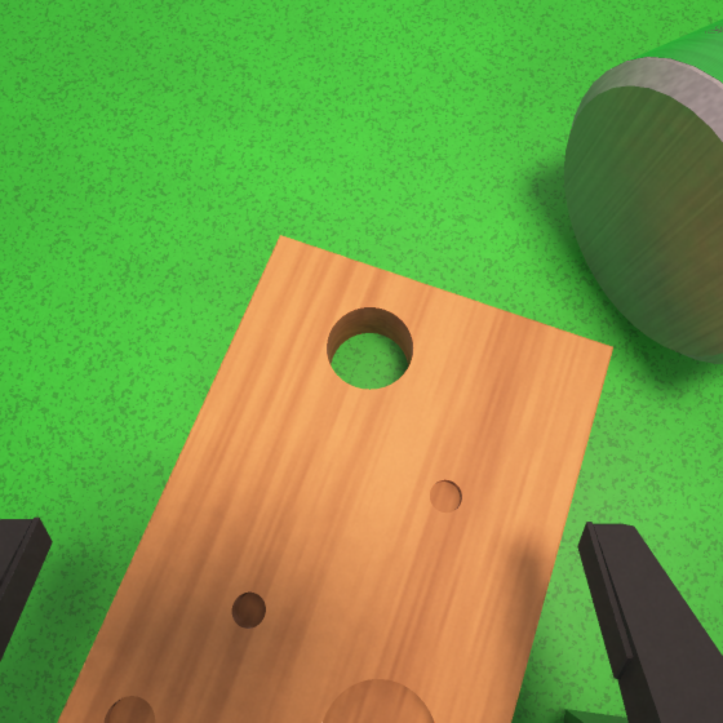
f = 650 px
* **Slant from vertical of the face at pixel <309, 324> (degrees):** 90 deg
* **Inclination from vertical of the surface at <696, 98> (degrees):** 42 deg
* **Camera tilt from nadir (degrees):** 17 deg
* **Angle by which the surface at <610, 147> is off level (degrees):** 90 deg
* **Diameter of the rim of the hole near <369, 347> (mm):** 22 mm
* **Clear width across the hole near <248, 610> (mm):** 8 mm
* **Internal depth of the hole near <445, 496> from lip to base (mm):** 4 mm
